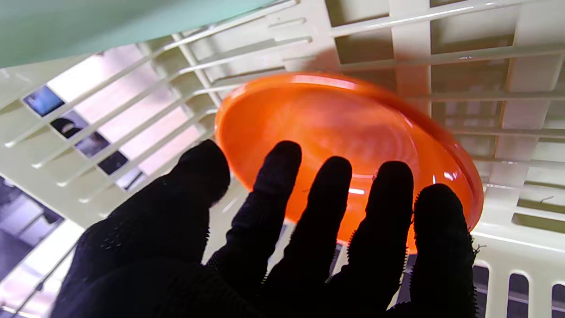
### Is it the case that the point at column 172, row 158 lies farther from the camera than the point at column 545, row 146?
Yes

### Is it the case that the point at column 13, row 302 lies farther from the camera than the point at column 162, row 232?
Yes

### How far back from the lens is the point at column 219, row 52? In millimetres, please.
201

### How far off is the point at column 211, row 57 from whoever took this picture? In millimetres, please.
204

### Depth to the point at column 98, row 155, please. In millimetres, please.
204

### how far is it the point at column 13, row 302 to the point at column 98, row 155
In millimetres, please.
2764

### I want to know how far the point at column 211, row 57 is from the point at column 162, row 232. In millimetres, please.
175

